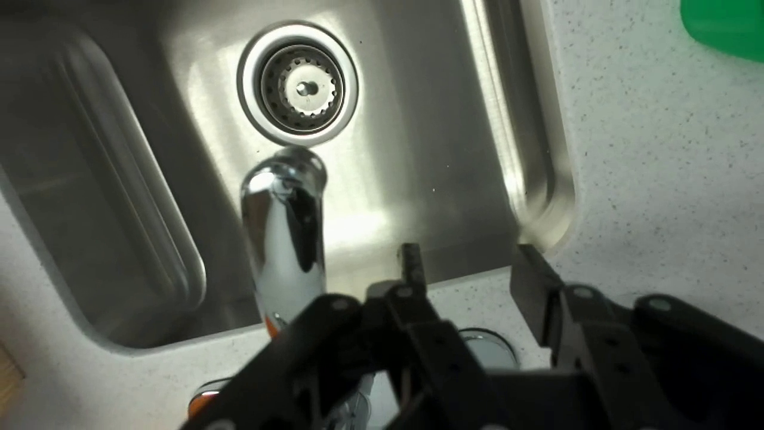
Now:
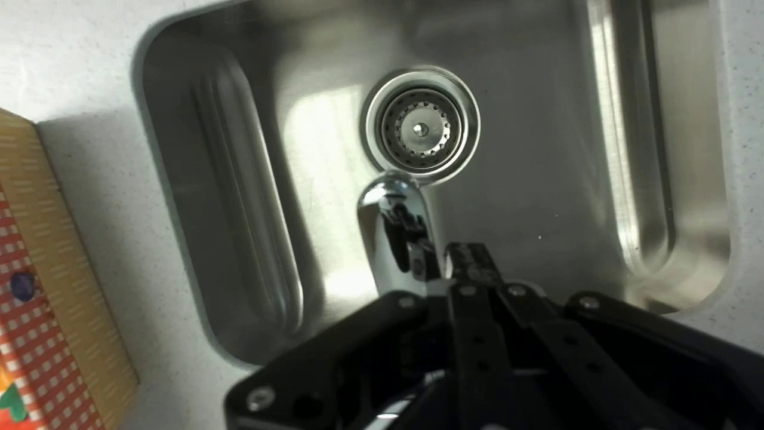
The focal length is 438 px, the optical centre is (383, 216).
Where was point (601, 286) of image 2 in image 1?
[495, 234]
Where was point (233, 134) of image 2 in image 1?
[100, 113]
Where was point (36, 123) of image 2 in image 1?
out of view
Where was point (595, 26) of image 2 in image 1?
out of view
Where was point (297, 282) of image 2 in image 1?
[198, 258]
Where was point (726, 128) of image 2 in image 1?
[555, 69]
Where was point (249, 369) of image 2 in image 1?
[129, 354]
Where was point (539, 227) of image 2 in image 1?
[432, 180]
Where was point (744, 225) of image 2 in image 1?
[580, 169]
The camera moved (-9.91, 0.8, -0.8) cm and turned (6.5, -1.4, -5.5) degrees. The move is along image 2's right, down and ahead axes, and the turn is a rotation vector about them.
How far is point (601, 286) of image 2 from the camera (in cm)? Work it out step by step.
Same point in image 1: (495, 234)
Lens distortion: small
Corrected for the turn = (495, 234) rotated by (-6.5, 1.4, 5.5) degrees = (503, 296)
Parallax in x = 503 - 601 = -98 px
Pixels from centre = 503 - 383 = 120 px
Depth = (focal length × move right - pixels from centre × move ahead) / parallax = (438 × (-9.91) - 120 × (-0.8)) / (-98) = (-4340.58 - (-96)) / (-98) = -4244.58 / (-98) = 43.3 cm
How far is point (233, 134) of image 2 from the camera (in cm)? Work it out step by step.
Same point in image 1: (100, 113)
Lens distortion: small
Corrected for the turn = (100, 113) rotated by (-6.5, 1.4, 5.5) degrees = (130, 140)
Parallax in x = 130 - 233 = -103 px
Pixels from centre = 130 - 383 = -253 px
Depth = (focal length × move right - pixels from centre × move ahead) / parallax = (438 × (-9.91) - (-253) × (-0.8)) / (-103) = (-4340.58 - 202.4) / (-103) = -4542.98 / (-103) = 44.1 cm
